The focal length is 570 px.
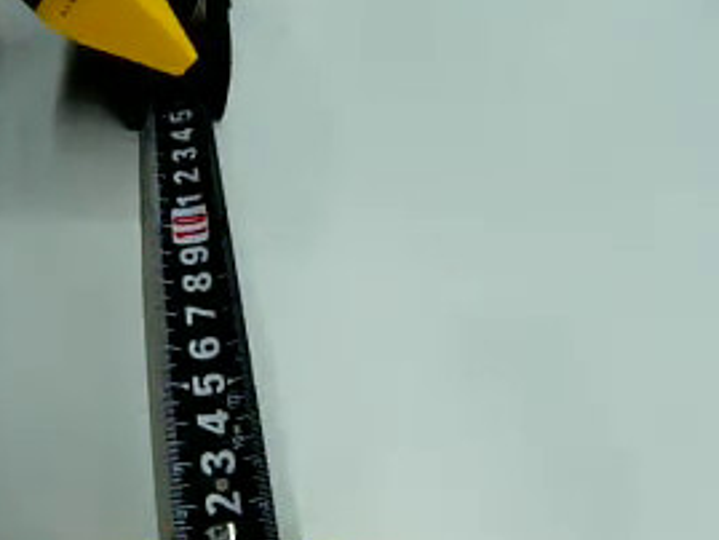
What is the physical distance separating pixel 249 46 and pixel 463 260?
0.413 ft

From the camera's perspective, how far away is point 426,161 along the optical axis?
0.20 m

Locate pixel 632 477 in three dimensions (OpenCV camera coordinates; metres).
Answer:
(0.086, 0.061, 0.150)

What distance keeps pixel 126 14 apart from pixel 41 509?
0.471 ft

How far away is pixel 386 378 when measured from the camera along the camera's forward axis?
15.5cm

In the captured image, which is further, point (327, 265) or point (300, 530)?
point (327, 265)

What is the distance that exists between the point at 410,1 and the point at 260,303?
0.18 meters

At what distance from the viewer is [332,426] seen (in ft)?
0.48

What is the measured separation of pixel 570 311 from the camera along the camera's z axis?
176 millimetres

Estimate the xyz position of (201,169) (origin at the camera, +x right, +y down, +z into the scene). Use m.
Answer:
(-0.046, -0.030, 0.162)

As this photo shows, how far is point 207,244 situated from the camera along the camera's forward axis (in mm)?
143

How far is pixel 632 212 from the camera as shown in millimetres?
205

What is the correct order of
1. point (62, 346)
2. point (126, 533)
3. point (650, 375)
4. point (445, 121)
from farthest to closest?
point (445, 121) → point (650, 375) → point (62, 346) → point (126, 533)

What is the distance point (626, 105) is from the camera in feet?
0.79

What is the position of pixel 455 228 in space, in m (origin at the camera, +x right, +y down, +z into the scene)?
(0.032, -0.013, 0.186)

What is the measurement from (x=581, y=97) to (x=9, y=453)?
10.14 inches

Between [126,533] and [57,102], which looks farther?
[57,102]

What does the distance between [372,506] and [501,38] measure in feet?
0.70

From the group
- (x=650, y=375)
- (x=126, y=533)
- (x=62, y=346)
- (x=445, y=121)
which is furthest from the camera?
(x=445, y=121)

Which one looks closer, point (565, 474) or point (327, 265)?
point (565, 474)

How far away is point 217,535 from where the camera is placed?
0.10 m

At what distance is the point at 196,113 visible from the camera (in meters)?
0.18

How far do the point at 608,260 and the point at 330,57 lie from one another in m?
0.14
